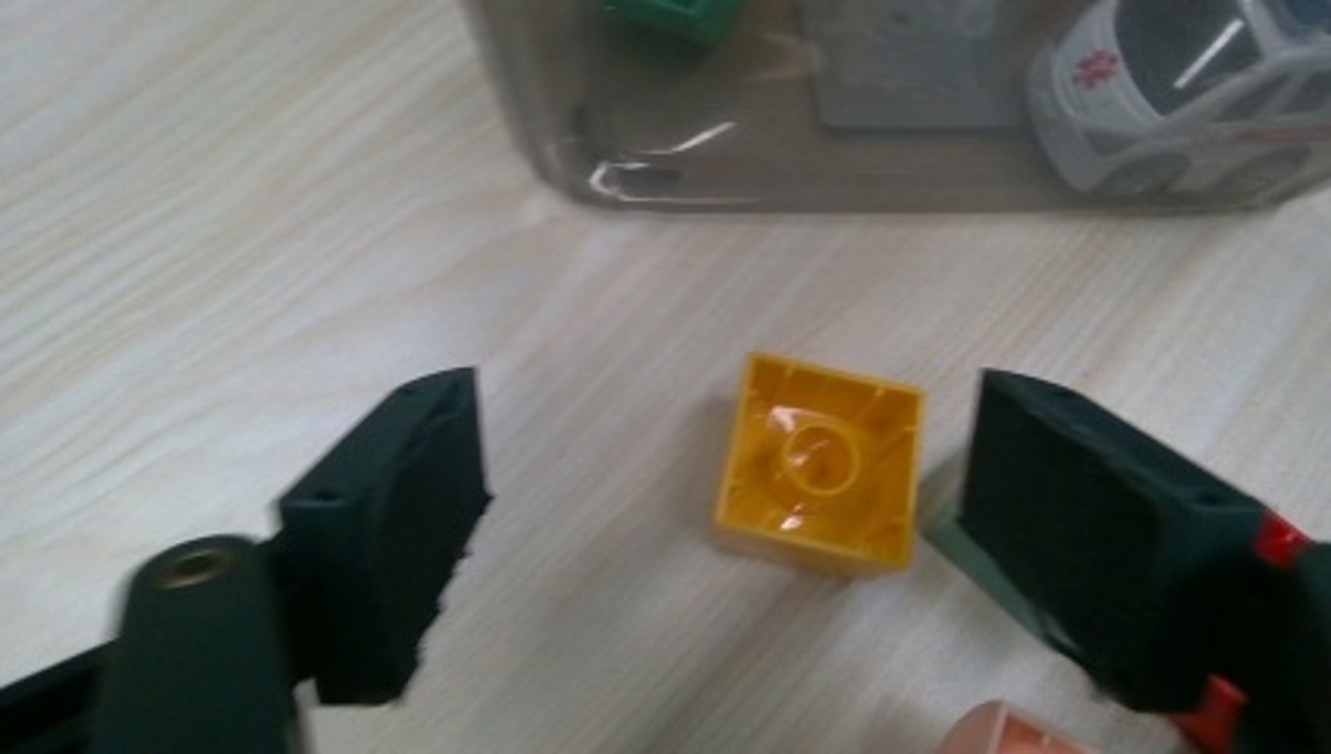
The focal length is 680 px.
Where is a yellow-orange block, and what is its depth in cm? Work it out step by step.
Pixel: (814, 507)
Endpoints: (732, 449), (913, 487)
Size in pixels = sqrt((913 - 732)**2 + (487 - 449)**2) = 185 px
Physical size ~ 3.1 cm
Depth = focal length * physical size / size in pixels = 680 * 3.1 / 185 = 11.4 cm
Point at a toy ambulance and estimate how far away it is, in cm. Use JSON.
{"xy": [1181, 86], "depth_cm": 13.9}
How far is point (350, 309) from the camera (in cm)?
14.8
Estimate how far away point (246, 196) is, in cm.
15.9
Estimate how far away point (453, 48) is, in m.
0.178
